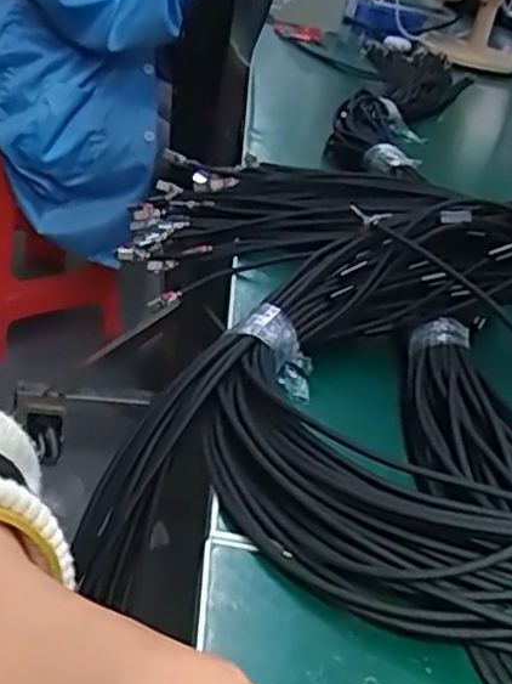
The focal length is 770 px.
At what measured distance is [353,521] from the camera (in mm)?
318

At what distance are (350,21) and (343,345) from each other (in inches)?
52.10

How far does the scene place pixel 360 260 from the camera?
1.509 ft

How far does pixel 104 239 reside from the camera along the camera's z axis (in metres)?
1.604

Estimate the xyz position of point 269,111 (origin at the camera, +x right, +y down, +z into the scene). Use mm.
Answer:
(28, -465, 1549)

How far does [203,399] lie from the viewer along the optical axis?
38.2 centimetres

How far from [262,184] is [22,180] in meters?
1.025

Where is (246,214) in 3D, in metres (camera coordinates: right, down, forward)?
(-0.007, -0.101, 0.609)

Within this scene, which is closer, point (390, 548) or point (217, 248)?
point (390, 548)

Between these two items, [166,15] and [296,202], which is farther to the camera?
[166,15]

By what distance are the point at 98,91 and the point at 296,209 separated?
973 millimetres

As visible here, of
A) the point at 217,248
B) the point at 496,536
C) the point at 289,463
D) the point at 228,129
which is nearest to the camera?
the point at 496,536

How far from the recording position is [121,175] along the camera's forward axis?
1533mm

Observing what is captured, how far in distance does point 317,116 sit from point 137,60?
36.7cm

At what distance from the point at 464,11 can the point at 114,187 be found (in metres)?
0.805

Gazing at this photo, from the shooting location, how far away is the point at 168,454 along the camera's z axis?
1.239 feet

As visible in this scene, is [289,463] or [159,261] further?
[159,261]

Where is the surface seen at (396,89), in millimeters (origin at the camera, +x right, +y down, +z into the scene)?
(198, -358, 1097)

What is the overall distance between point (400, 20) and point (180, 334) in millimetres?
750

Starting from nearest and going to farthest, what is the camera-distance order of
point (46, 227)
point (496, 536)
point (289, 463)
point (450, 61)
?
point (496, 536)
point (289, 463)
point (450, 61)
point (46, 227)

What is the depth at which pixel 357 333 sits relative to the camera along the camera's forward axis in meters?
0.468

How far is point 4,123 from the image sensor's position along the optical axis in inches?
58.09

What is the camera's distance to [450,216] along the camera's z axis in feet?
1.509
